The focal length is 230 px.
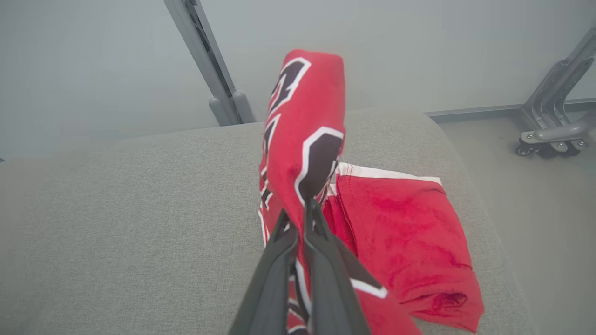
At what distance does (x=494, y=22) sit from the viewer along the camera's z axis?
52.3 centimetres

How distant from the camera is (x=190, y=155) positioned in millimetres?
386

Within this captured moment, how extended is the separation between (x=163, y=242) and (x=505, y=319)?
1.254 feet

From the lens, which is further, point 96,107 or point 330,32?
point 96,107

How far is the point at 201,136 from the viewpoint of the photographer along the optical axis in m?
0.418

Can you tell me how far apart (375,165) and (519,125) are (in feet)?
2.427

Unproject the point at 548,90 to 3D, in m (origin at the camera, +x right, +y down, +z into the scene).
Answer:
(0.773, -0.293, 0.662)

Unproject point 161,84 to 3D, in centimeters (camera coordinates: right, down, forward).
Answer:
(-38.3, -28.6, 63.7)

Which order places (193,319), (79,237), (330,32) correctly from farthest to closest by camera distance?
1. (330,32)
2. (79,237)
3. (193,319)

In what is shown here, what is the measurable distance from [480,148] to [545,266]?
1.173 feet

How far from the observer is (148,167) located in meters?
0.381

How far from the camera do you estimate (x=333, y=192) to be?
24.8cm

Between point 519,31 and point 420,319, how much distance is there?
75.2 centimetres

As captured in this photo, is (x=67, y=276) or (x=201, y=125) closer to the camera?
(x=67, y=276)

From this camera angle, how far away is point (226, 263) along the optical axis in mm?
273

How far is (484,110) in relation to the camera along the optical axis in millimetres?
741

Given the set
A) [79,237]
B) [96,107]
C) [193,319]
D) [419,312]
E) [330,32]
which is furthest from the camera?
[96,107]

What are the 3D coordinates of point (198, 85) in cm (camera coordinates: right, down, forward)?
(-28.2, -28.5, 64.8)

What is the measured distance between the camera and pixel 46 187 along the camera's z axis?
401 millimetres

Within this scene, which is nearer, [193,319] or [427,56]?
[193,319]

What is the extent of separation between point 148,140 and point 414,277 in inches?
19.20

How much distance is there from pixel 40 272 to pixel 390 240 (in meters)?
0.456

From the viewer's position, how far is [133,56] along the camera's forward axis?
1.871 ft
